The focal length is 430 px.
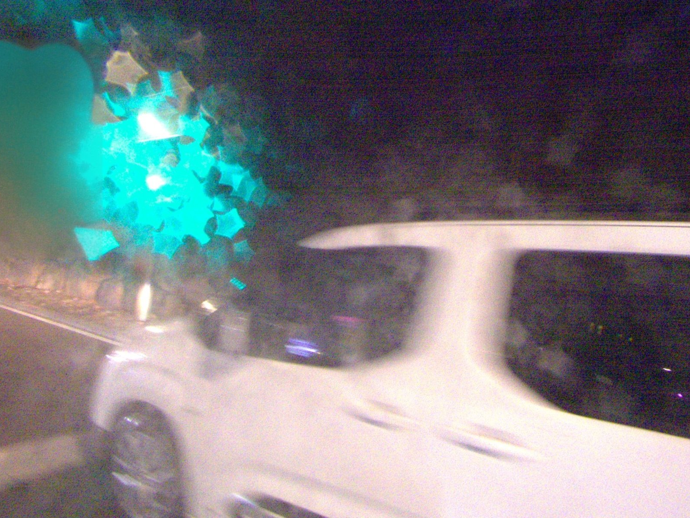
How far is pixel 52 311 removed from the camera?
8.35 metres

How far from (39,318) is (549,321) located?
30.5ft

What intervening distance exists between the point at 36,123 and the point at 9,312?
16.2m

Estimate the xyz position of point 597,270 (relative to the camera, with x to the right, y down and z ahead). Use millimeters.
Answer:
(828, 35, 1386)

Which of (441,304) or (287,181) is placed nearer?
(441,304)

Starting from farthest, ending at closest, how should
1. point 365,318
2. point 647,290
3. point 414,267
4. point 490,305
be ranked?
point 365,318 > point 414,267 > point 490,305 > point 647,290

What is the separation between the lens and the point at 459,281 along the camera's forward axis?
1.47 m

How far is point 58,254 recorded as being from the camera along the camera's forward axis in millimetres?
10394

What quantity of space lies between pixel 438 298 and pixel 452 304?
0.13m

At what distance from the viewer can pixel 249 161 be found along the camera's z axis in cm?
1340

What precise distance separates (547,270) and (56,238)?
12047 mm

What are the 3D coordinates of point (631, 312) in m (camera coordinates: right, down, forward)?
(0.89, 0.16, 1.30)

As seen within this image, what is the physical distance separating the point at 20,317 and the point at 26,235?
181 inches

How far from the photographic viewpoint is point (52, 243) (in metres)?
10.6

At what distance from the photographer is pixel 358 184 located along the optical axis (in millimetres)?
10899

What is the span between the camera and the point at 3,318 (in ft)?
25.0

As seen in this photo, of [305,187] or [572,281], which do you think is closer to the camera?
[572,281]

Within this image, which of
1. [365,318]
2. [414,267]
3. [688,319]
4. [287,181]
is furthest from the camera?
[287,181]

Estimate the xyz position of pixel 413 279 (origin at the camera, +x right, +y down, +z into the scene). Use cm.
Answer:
(28, 8, 173)

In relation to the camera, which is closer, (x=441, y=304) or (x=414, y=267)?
(x=441, y=304)

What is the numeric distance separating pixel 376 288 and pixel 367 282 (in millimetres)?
45

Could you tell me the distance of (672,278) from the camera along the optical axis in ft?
4.20

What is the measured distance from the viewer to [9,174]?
24716 millimetres
